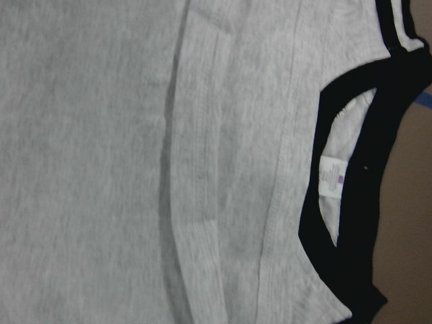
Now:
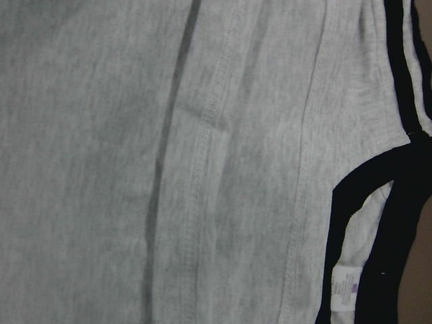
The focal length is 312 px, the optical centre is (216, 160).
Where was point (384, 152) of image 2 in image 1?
[366, 63]
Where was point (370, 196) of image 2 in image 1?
[354, 99]
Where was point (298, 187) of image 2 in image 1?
[291, 87]
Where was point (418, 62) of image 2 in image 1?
out of view
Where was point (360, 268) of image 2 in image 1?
[345, 162]
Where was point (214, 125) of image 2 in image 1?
[220, 27]
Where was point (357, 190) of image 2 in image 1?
[342, 92]
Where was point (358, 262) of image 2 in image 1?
[344, 156]
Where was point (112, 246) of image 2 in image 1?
[139, 119]
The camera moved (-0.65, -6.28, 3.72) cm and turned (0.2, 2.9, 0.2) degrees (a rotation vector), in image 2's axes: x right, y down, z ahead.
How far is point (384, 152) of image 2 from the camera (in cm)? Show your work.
Match in image 1: (366, 63)
Lens distortion: small
Corrected for the turn = (366, 63) rotated by (-0.2, -2.9, -0.2) degrees = (347, 66)
Shift in y = 66 - 152 = -86 px
Pixels from centre = 66 - 160 = -94 px
Depth = (focal length × move down - pixels from centre × move ahead) / shift = (312 × (-6.28) - (-94) × 3.72) / (-86) = (-1959.36 - (-349.68)) / (-86) = -1609.68 / (-86) = 18.7 cm
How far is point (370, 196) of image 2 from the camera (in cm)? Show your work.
Match in image 1: (354, 99)
Lens distortion: small
Corrected for the turn = (354, 99) rotated by (-0.2, -2.9, -0.2) degrees = (335, 101)
Shift in y = 101 - 196 = -95 px
Pixels from centre = 101 - 160 = -59 px
Depth = (focal length × move down - pixels from centre × move ahead) / shift = (312 × (-6.28) - (-59) × 3.72) / (-95) = (-1959.36 - (-219.48)) / (-95) = -1739.88 / (-95) = 18.3 cm
